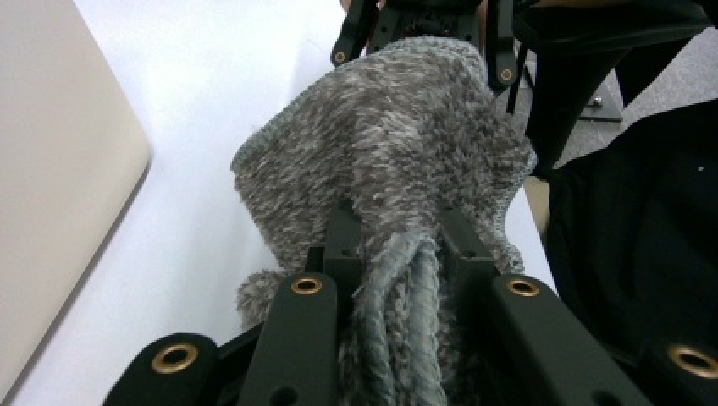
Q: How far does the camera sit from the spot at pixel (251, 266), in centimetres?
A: Its depth is about 23.9 centimetres.
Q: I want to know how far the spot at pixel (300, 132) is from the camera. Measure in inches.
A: 4.2 inches.
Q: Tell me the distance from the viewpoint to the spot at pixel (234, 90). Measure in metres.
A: Roughly 0.329 metres from the viewpoint.
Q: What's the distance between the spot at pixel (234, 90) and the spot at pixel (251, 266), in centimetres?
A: Approximately 17.4 centimetres.
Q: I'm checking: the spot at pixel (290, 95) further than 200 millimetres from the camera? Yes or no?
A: Yes.
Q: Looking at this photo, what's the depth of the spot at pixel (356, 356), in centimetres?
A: The depth is 7.3 centimetres.
